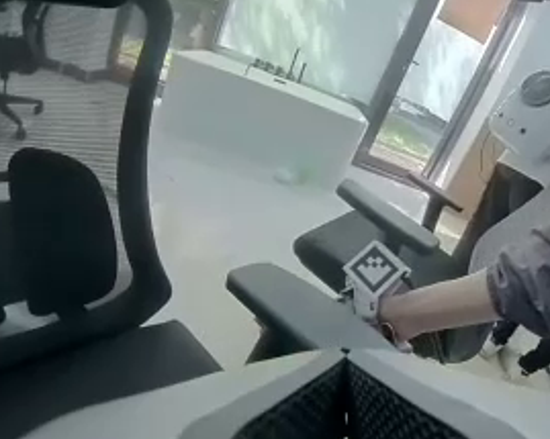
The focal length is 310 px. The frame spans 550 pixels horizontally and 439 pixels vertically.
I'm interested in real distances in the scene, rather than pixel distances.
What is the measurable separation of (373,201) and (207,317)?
77.6cm

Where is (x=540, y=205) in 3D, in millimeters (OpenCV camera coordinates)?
(738, -32, 667)

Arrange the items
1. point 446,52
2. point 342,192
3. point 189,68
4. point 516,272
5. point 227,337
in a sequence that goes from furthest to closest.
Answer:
point 446,52 → point 189,68 → point 227,337 → point 342,192 → point 516,272

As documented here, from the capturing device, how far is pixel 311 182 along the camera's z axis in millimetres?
2283

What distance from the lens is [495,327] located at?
1.17 meters

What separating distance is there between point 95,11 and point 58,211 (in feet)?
0.94

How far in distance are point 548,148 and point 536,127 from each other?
0.305ft

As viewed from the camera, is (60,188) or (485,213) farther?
(485,213)

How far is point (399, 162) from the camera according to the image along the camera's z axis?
2.94m

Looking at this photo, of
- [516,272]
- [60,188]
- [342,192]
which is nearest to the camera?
[516,272]

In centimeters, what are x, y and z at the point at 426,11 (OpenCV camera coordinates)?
(127.6, -188.3, 218.7)

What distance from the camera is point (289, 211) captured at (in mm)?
1860

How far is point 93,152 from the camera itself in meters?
0.43

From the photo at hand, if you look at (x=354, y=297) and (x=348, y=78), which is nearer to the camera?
(x=354, y=297)

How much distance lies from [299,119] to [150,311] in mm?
1796

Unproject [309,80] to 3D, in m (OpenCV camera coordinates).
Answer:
(0.283, -1.266, 2.647)

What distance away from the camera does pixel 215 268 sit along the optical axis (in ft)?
4.30

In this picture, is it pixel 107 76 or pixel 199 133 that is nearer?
pixel 107 76

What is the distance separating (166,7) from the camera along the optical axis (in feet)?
1.47

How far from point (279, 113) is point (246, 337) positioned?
152.8 centimetres

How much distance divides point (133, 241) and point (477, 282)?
512mm

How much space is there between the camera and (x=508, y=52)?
2072 mm

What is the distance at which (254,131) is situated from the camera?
215.7cm
